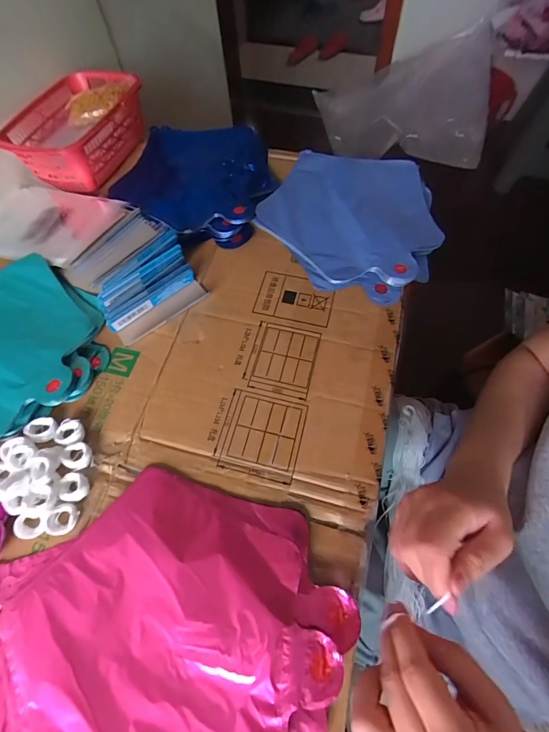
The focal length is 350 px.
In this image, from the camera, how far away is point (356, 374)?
1.272ft

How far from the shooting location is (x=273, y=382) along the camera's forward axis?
1.257 feet

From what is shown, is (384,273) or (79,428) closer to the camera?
(79,428)

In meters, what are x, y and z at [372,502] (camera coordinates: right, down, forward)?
(0.092, 0.127, 0.331)

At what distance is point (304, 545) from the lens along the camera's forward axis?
0.303 m

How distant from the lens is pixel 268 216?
0.481 meters

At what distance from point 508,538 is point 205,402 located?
278mm

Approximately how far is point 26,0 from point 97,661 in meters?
0.972

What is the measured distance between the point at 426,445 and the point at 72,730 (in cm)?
45.5

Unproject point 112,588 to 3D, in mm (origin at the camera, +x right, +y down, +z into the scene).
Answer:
(-134, 185, 293)

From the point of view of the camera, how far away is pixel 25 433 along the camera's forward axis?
0.355 m

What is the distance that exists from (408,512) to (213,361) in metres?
0.244

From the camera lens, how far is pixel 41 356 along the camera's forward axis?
39.7cm

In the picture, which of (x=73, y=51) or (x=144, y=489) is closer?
(x=144, y=489)

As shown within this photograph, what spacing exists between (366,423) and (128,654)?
0.280m

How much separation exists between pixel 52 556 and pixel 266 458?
0.676 feet

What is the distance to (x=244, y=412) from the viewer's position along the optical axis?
0.369 m

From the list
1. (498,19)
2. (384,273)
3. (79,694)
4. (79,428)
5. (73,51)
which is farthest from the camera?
(498,19)

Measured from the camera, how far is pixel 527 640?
0.321 meters

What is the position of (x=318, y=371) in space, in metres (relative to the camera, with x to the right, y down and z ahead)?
(0.049, 0.006, 0.389)

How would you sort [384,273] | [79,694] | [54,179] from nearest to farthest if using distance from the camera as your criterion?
[79,694] → [384,273] → [54,179]

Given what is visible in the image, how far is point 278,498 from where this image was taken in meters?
0.331

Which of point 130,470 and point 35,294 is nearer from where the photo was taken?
point 130,470
